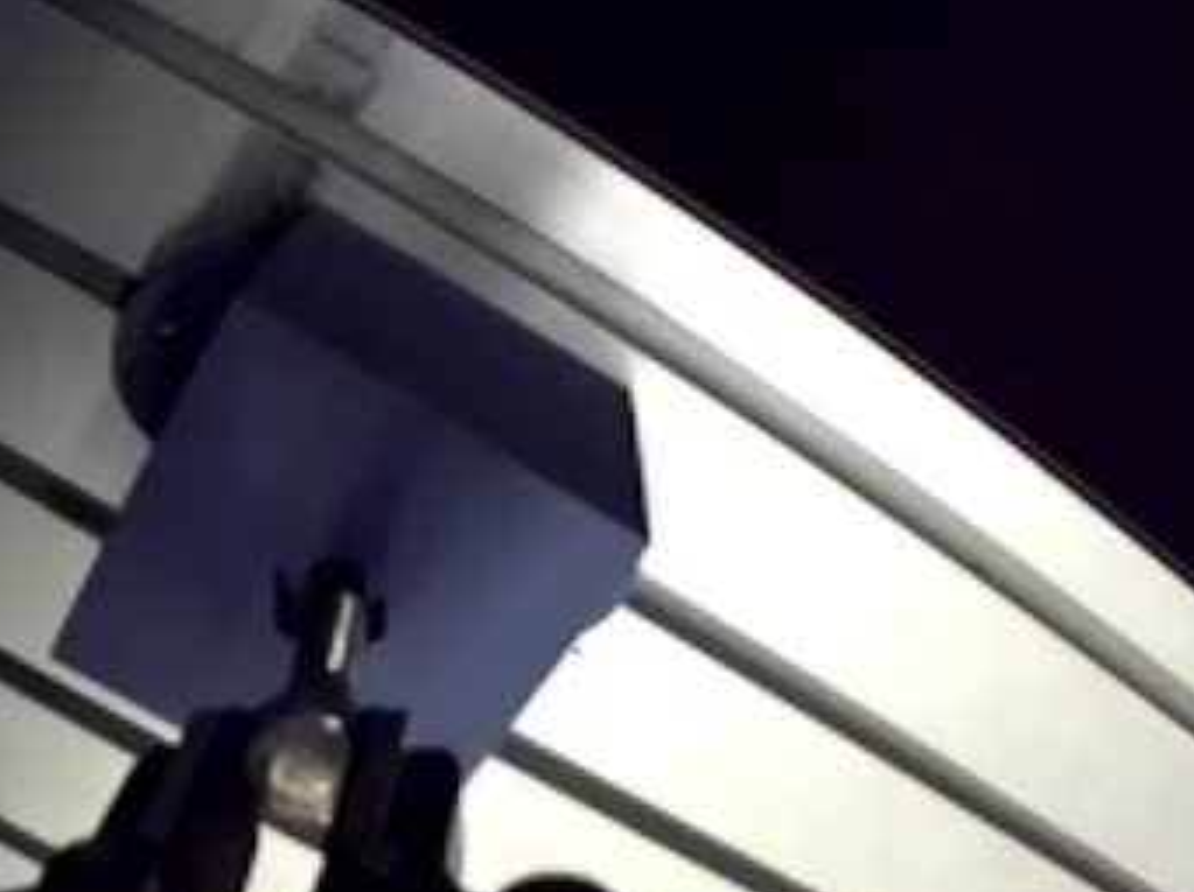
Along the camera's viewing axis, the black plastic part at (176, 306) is 25.1 centimetres out.
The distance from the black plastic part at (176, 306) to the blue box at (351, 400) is 7.4 centimetres.
